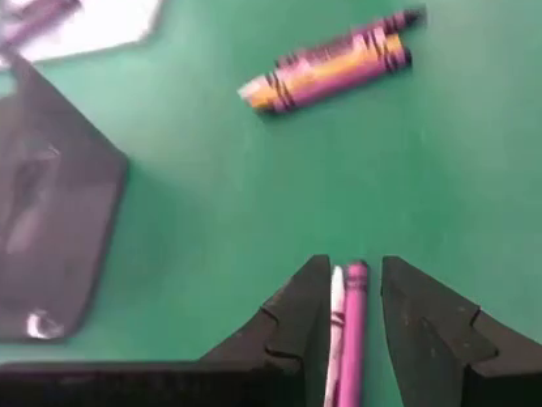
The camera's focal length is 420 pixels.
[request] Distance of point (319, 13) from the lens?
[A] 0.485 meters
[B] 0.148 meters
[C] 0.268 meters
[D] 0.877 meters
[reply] [C]
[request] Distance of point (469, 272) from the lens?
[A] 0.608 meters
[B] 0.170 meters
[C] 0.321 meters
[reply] [B]
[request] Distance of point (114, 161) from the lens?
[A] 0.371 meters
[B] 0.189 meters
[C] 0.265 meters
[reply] [C]
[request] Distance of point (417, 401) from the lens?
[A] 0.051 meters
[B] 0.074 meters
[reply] [B]
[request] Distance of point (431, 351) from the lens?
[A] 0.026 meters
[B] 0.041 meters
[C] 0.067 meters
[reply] [C]
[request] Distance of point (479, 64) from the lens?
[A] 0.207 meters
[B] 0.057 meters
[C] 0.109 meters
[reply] [A]
